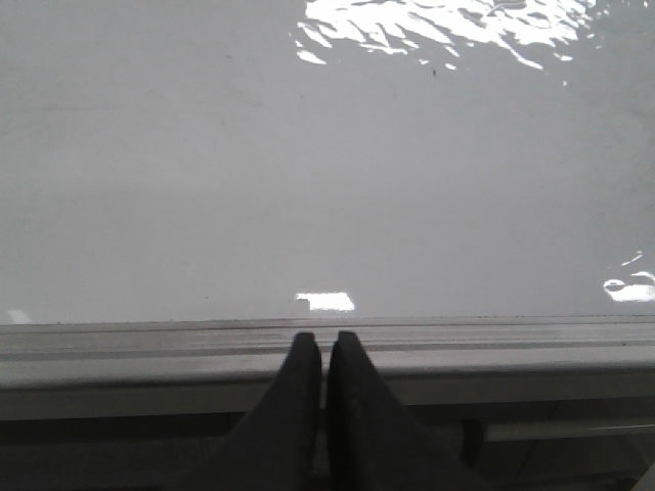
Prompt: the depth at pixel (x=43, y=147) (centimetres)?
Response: 17.4 cm

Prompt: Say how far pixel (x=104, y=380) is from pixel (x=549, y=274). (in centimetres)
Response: 16.0 cm

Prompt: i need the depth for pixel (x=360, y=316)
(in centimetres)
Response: 18.3 cm

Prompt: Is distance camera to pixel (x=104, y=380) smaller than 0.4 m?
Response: Yes

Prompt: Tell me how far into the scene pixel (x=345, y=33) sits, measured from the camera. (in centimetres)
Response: 19.2 cm

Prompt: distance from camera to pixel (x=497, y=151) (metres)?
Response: 0.195 m

